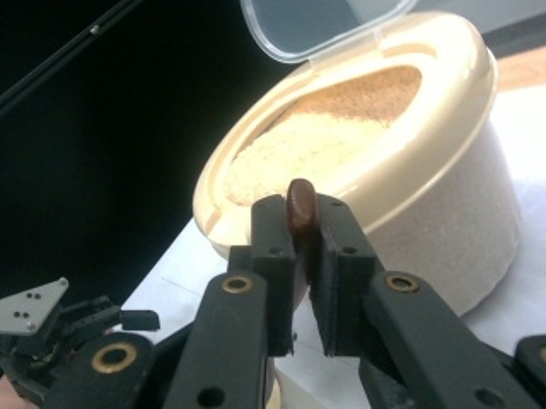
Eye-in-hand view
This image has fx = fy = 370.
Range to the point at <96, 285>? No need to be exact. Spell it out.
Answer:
forty-four inches
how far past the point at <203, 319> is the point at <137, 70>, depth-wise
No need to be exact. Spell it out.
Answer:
forty-five inches
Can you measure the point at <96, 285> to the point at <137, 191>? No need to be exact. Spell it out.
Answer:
thirteen inches
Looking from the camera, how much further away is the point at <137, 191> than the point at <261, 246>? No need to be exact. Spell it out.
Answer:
forty-four inches
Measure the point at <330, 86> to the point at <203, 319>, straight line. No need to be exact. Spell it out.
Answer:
ten inches
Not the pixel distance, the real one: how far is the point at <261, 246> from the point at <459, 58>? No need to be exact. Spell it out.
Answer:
six inches
